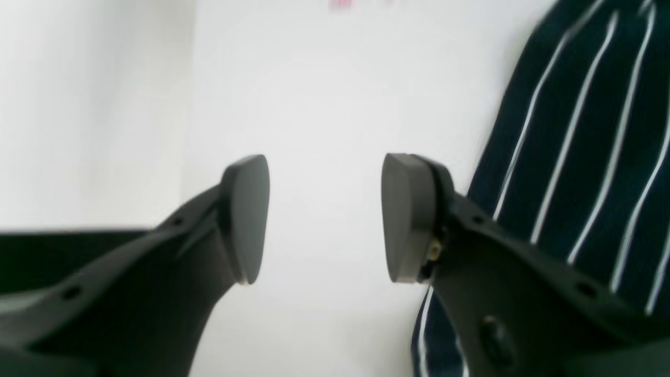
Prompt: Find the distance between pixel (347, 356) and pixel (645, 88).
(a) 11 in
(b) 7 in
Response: a

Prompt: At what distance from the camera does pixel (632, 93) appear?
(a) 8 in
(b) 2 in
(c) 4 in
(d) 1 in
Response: a

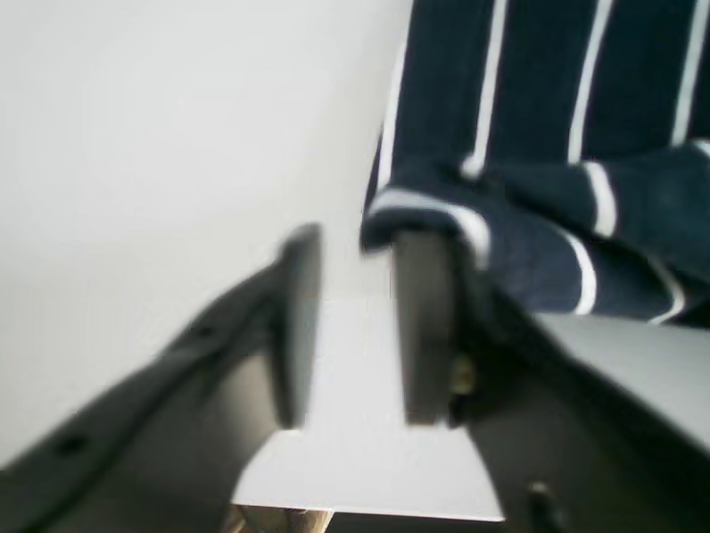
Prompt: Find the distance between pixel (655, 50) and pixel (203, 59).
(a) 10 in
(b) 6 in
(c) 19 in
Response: b

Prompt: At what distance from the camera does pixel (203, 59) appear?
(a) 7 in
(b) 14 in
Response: a

